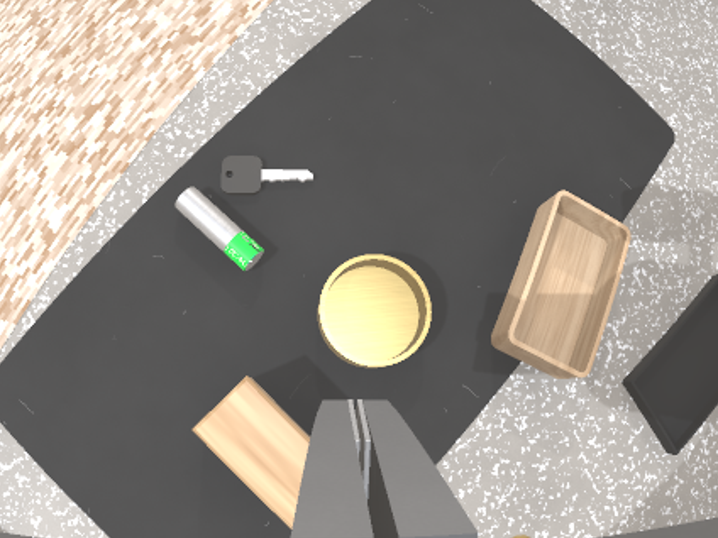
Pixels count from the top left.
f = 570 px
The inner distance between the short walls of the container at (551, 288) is 3.3in.
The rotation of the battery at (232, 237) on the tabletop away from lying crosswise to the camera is 42 degrees.
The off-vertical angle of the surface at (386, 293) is 90 degrees.
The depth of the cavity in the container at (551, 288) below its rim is 0.9in.
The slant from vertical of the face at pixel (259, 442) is 90 degrees.
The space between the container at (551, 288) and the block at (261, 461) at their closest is 3.9in.
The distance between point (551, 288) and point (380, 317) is 3.8in.
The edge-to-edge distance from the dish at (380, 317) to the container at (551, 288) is 1.5in.
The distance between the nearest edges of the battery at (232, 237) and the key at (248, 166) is 0.4in.
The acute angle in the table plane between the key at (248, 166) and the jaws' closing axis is 1 degree.
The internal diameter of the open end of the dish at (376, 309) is 1.9in.
